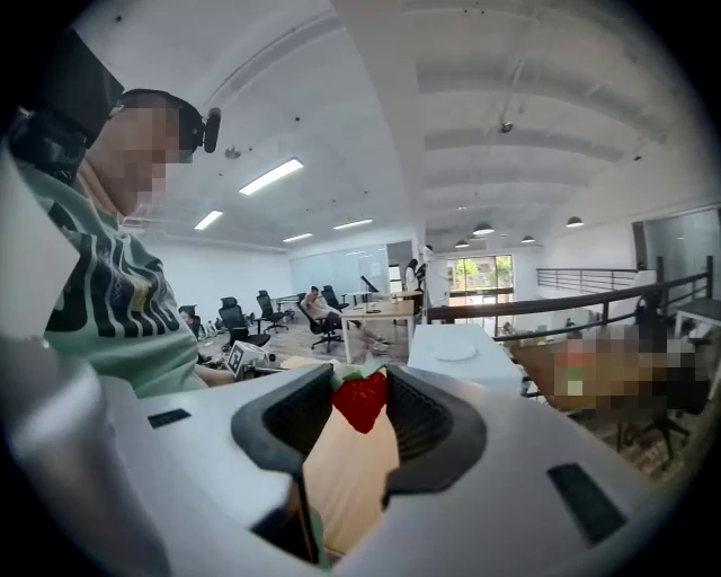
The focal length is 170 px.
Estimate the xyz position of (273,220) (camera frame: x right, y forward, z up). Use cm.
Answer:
(-320.6, 552.1, 235.2)

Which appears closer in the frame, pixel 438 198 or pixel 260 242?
pixel 438 198

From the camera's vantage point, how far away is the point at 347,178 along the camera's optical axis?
146.58 inches

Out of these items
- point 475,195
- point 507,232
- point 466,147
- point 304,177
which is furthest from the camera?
point 507,232

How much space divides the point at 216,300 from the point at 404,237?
248.03 inches

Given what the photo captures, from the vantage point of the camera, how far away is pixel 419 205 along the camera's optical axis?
2.099 meters

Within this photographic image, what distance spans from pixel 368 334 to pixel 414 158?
2626 millimetres

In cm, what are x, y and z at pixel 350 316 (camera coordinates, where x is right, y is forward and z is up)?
(-15.3, 231.1, -42.3)

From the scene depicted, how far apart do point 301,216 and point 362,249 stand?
2.517 m

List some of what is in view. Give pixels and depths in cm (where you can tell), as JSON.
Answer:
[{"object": "red strawberry", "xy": [361, 402]}, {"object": "plate", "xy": [457, 351], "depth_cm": 48.4}]

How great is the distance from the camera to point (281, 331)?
13.992ft

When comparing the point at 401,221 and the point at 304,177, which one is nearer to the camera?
the point at 304,177

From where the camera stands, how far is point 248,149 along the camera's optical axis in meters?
2.120

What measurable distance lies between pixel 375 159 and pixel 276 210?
11.412 feet

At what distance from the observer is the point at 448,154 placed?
2796mm

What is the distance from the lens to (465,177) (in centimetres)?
357.0

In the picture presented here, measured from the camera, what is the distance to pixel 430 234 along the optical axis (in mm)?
6863

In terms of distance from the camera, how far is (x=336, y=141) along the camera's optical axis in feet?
7.962
